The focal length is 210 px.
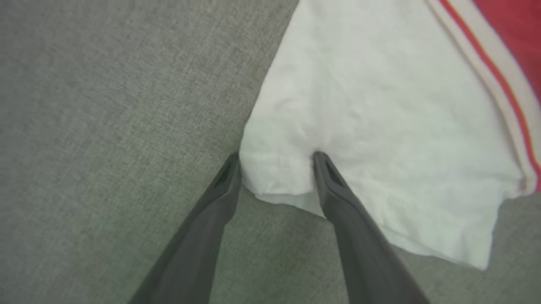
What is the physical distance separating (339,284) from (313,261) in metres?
0.019

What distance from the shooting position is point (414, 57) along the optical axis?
9.0cm

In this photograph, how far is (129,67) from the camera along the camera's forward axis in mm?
86

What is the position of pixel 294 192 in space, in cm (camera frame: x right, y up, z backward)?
(1.1, -2.1, -9.3)

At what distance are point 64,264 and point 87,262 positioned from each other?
0.013 metres

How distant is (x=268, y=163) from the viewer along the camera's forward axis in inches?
3.66

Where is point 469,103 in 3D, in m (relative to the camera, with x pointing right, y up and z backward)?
(0.094, 0.020, -0.093)

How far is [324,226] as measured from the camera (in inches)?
3.75

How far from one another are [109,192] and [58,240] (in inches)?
1.47

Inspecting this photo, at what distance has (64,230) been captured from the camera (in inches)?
3.62

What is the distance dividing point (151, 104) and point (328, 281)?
0.116 m

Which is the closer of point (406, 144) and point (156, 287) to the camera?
point (156, 287)

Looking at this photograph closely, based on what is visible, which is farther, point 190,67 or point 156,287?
point 190,67

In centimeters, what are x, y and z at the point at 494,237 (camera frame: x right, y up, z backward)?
(11.8, -4.8, -10.1)

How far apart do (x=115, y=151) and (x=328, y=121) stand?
95mm

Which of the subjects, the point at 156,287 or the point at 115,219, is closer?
the point at 156,287

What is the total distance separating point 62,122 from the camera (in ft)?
0.289

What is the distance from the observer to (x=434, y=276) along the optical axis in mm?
102

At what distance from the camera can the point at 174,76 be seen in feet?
0.285

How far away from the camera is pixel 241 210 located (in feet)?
0.303

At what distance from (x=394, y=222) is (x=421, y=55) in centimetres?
7.7
